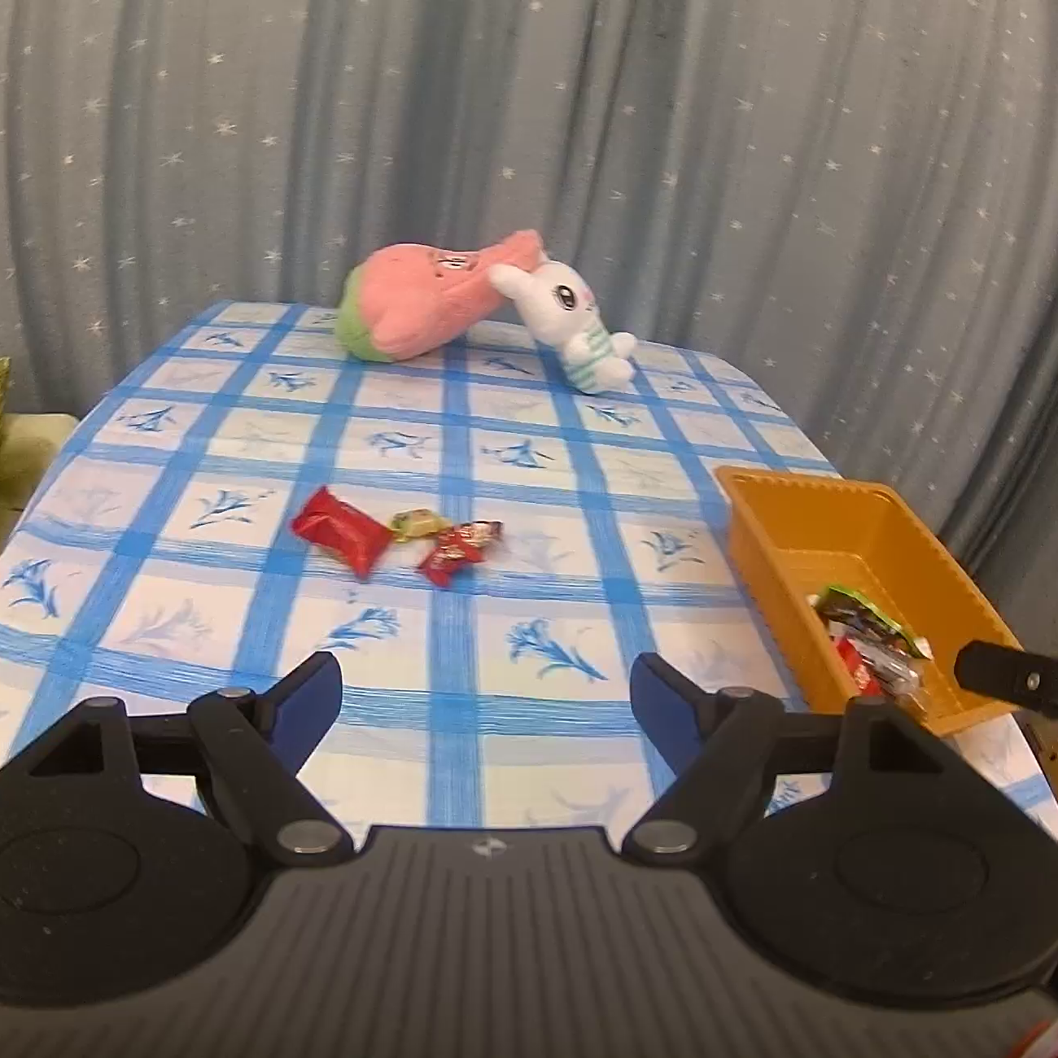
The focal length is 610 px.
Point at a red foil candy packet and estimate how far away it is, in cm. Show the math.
Pixel: (330, 523)
Opposite edges: (305, 504), (378, 557)
Size in pixels = sqrt((378 - 305)**2 + (557 - 504)**2) = 90 px
Real size ~ 6.0 cm
Depth = focal length * real size / size in pixels = 610 * 6.0 / 90 = 40.7 cm
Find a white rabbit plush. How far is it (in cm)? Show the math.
Pixel: (555, 303)
Opposite edges: (532, 272), (622, 384)
Size in pixels = sqrt((622 - 532)**2 + (384 - 272)**2) = 144 px
Real size ~ 15.2 cm
Depth = focal length * real size / size in pixels = 610 * 15.2 / 144 = 64.4 cm
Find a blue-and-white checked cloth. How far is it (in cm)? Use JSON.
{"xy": [153, 578], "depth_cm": 35.3}
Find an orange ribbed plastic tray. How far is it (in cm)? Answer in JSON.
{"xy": [804, 534], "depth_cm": 47.7}
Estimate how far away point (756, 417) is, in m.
0.700
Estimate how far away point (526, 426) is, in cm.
58.3
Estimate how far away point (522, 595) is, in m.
0.398
